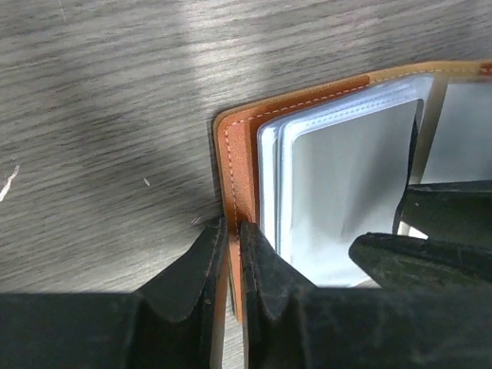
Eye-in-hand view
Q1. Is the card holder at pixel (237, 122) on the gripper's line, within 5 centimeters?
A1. Yes

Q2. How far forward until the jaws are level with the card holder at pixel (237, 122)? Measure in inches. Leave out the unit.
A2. 0.5

